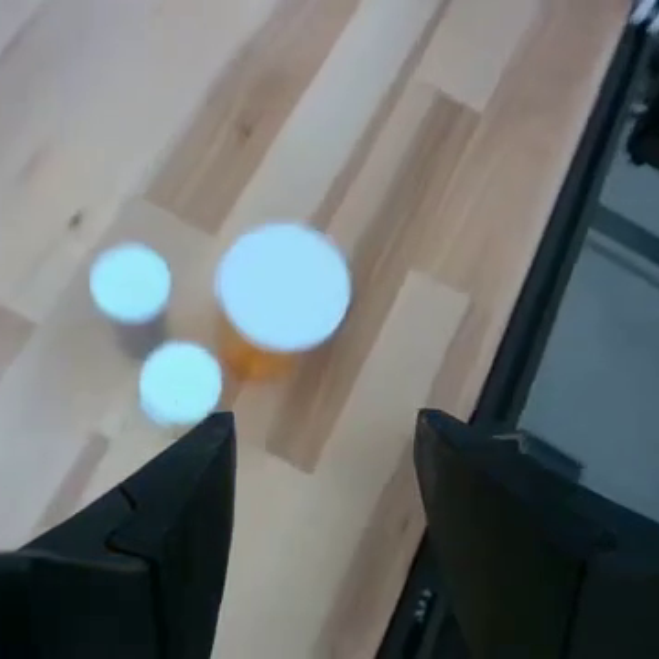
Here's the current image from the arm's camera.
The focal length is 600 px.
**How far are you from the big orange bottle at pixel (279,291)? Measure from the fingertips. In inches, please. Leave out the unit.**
3.8

